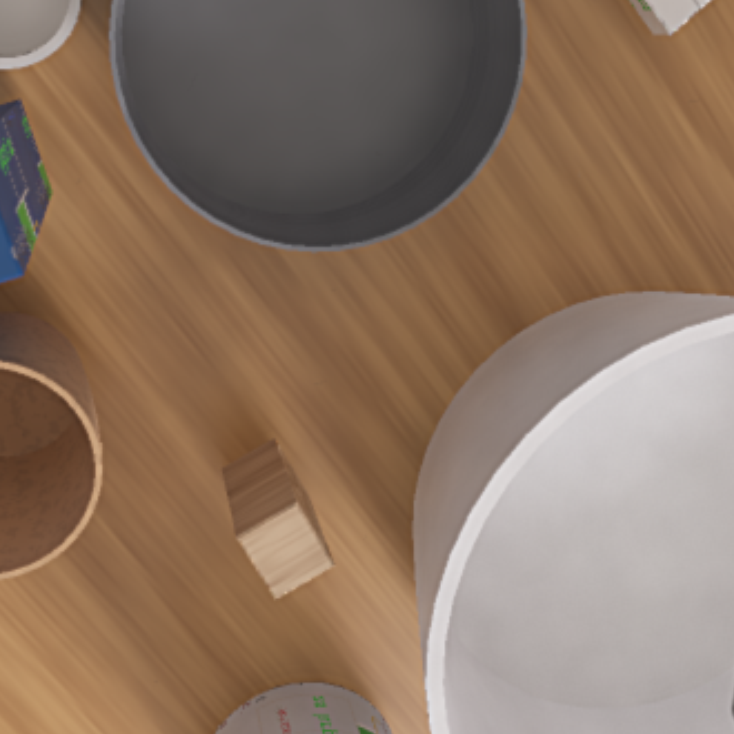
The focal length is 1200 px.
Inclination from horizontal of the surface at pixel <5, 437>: 0°
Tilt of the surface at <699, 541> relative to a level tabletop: 0°
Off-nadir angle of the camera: 21°
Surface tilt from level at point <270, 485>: 90°
